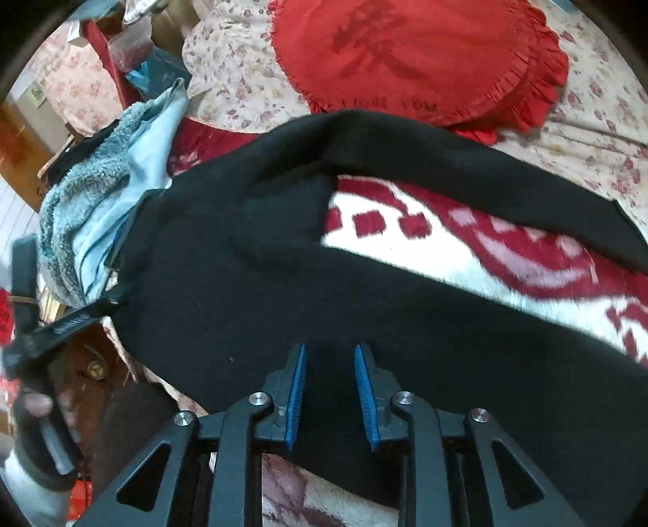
depth reading for pixel (467,314) (m) = 0.110
distance from camera to pixel (350,180) (m) = 0.190
depth excess of pixel (323,127) over pixel (489,392) (m) = 0.088
sensor-to-pixel (224,92) distance (m) = 0.438
